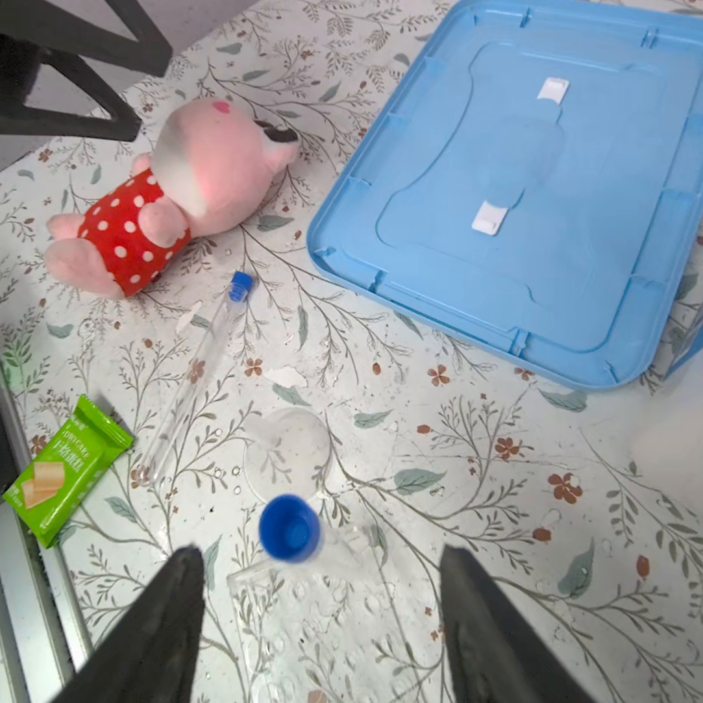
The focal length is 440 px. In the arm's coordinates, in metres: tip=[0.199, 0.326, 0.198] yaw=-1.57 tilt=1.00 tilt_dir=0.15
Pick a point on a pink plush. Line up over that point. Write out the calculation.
Pink plush: pixel (194, 190)
Spot straight below the gripper: (387, 583)
Gap right in the image ≈ -0.113 m
Gap up in the image ≈ 0.229 m
Image right, in the arm's axes = (cos(yaw), sin(yaw)) = (cos(-1.57), sin(-1.57)) = (0.001, -1.000)
Image up, in the arm's axes = (-sin(yaw), cos(yaw)) = (1.000, 0.001)
Move = gap right × image right + gap up × image up = -0.113 × (0.001, -1.000) + 0.229 × (1.000, 0.001) = (0.229, 0.113) m
Goal = tip + move = (0.199, 0.326) + (0.229, 0.113) = (0.428, 0.439) m
Distance to move = √(0.229² + 0.113²) = 0.255 m
Lined up before the move (within 0.02 m)? 0.255 ≥ 0.02, so no
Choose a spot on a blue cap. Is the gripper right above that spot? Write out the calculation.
Blue cap: pixel (242, 282)
Spot straight below the gripper: (387, 583)
Gap right in the image ≈ -0.096 m
Gap up in the image ≈ 0.193 m
Image right, in the arm's axes = (cos(yaw), sin(yaw)) = (cos(-1.57), sin(-1.57)) = (0.001, -1.000)
Image up, in the arm's axes = (-sin(yaw), cos(yaw)) = (1.000, 0.001)
Move = gap right × image right + gap up × image up = -0.096 × (0.001, -1.000) + 0.193 × (1.000, 0.001) = (0.193, 0.096) m
Goal = tip + move = (0.199, 0.326) + (0.193, 0.096) = (0.392, 0.422) m
Distance to move = √(0.193² + 0.096²) = 0.216 m
Lined up (within 0.02 m)? 0.216 ≥ 0.02, so no
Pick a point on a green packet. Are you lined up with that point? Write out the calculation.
Green packet: pixel (47, 493)
Spot straight below the gripper: (387, 583)
Gap right in the image ≈ -0.223 m
Gap up in the image ≈ 0.050 m
Image right, in the arm's axes = (cos(yaw), sin(yaw)) = (cos(-1.57), sin(-1.57)) = (0.001, -1.000)
Image up, in the arm's axes = (-sin(yaw), cos(yaw)) = (1.000, 0.001)
Move = gap right × image right + gap up × image up = -0.223 × (0.001, -1.000) + 0.050 × (1.000, 0.001) = (0.050, 0.223) m
Goal = tip + move = (0.199, 0.326) + (0.050, 0.223) = (0.249, 0.549) m
Distance to move = √(0.050² + 0.223²) = 0.229 m
Lined up (within 0.02 m)? 0.229 ≥ 0.02, so no
